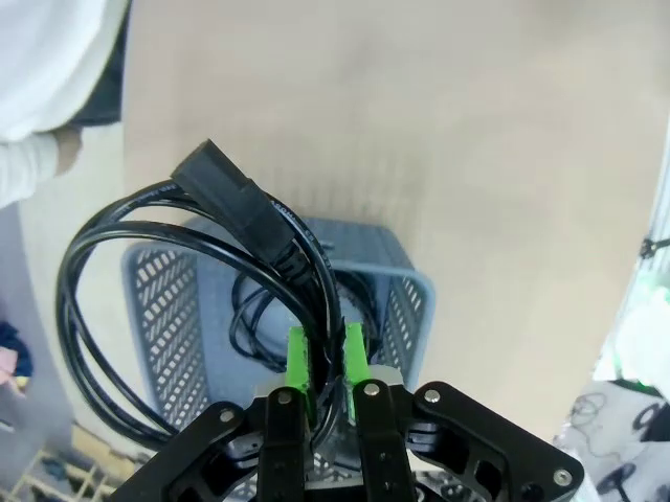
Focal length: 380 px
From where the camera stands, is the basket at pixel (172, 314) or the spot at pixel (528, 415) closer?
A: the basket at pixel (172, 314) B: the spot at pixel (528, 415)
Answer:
A: the basket at pixel (172, 314)
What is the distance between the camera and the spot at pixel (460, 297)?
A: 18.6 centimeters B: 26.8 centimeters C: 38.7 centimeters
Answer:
C: 38.7 centimeters
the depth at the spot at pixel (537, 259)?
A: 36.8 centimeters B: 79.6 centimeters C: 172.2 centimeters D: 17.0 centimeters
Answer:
A: 36.8 centimeters
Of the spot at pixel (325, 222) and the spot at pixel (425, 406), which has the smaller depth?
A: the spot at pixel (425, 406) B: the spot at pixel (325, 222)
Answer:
A: the spot at pixel (425, 406)
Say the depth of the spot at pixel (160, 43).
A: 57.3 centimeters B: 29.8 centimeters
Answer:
B: 29.8 centimeters
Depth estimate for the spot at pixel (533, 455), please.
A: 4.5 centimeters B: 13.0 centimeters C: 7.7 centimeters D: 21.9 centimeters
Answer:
C: 7.7 centimeters
